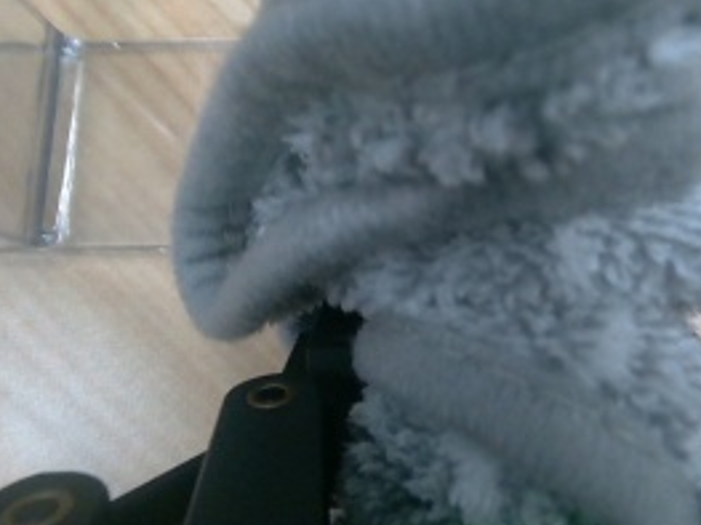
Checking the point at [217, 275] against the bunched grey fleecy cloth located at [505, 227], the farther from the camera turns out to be the point at [217, 275].
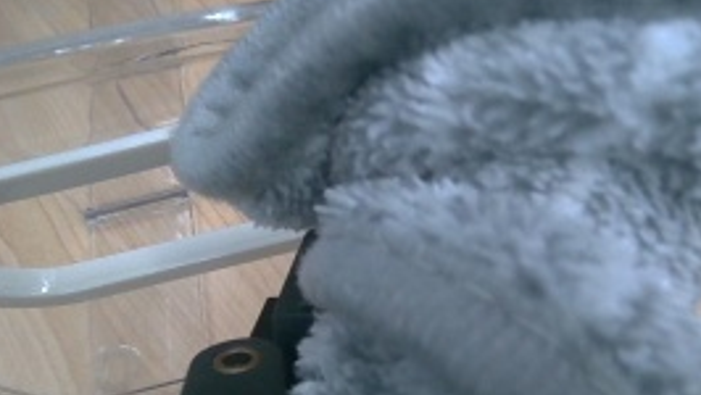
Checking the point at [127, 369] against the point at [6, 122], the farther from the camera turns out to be the point at [6, 122].
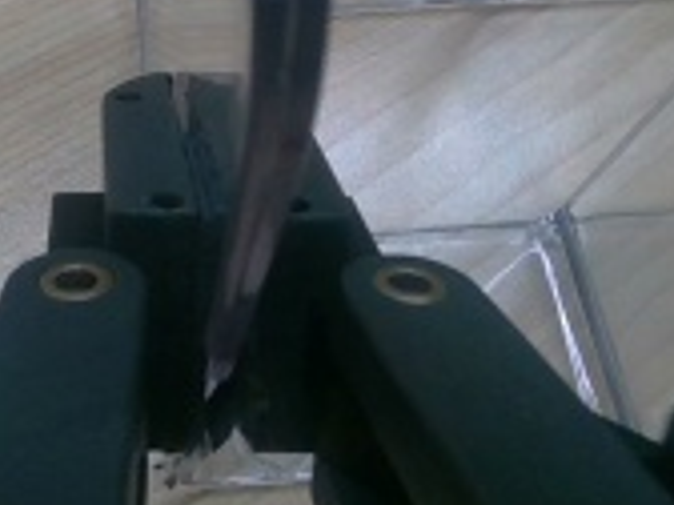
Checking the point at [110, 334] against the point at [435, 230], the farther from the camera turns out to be the point at [435, 230].
